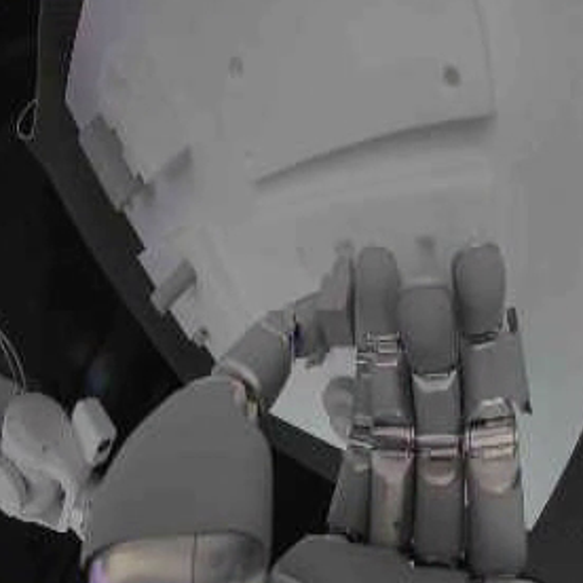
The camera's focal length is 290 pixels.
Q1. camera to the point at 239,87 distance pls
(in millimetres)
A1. 116 mm.

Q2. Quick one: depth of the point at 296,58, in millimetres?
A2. 94 mm.

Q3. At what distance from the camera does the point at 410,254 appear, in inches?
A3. 4.1 in.

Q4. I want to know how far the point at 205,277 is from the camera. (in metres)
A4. 0.219 m.

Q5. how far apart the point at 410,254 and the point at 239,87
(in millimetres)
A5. 91 mm.

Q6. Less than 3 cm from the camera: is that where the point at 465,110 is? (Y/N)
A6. N.

